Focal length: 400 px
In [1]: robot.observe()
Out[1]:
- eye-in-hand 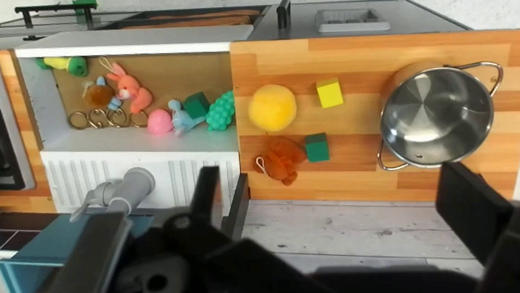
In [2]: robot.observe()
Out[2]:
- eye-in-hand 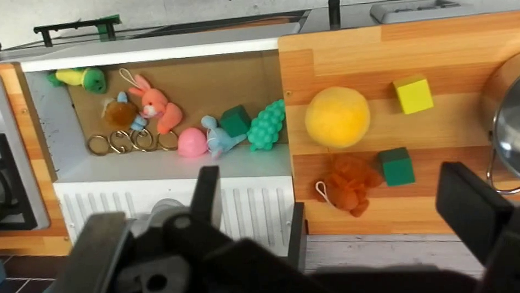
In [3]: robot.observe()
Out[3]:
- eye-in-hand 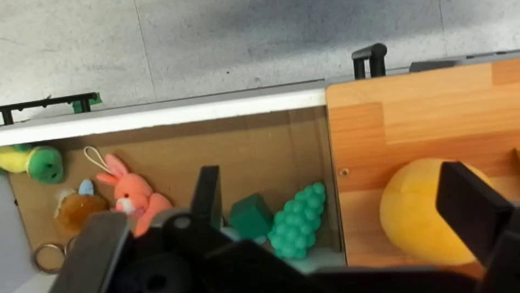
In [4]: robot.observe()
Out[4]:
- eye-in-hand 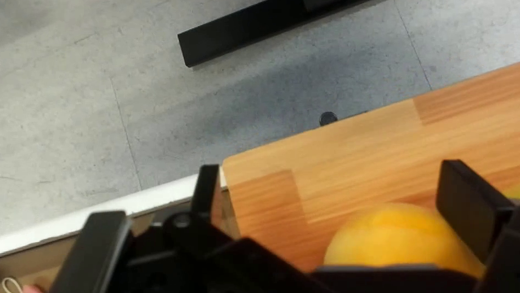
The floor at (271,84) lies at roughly 31.4 inches from the camera.
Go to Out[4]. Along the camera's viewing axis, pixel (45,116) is 35.7 inches out.
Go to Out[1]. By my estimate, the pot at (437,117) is 21.2 inches from the camera.
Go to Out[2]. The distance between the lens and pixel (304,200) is 19.4 inches.
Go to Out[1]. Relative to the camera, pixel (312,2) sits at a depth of 40.9 inches.
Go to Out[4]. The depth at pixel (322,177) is 8.2 inches.
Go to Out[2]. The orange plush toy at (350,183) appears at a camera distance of 17.1 inches.
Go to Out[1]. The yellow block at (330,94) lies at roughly 20.5 inches from the camera.
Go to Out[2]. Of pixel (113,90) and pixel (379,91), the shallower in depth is pixel (379,91).
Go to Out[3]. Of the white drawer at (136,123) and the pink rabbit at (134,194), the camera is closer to the white drawer.
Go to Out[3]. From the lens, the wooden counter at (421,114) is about 10.5 inches away.
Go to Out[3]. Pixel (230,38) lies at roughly 32.7 inches from the camera.
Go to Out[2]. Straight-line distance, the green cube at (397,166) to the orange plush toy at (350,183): 2.0 inches.
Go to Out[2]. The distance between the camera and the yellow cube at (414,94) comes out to 15.3 inches.
